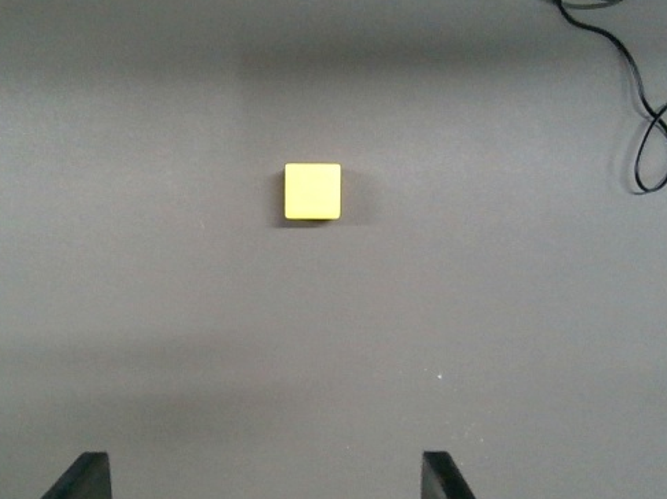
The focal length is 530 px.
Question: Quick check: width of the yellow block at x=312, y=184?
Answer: 49 millimetres

